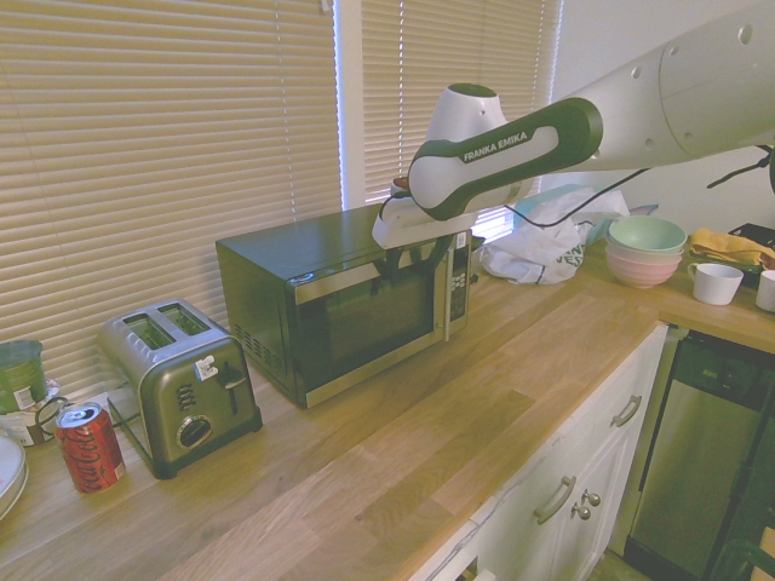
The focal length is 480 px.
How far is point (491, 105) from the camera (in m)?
0.63
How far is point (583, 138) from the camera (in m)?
0.45
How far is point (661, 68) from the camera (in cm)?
41.1
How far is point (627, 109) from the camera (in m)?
0.43
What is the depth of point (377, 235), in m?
0.75
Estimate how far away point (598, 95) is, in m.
0.44
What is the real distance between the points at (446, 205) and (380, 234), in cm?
18.7
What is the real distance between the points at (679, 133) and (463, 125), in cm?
28.6
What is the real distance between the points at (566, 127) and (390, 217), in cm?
32.0
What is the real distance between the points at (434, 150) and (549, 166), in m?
0.15
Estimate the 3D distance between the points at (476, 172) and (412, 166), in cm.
9.8
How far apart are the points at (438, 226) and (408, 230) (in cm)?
6.4
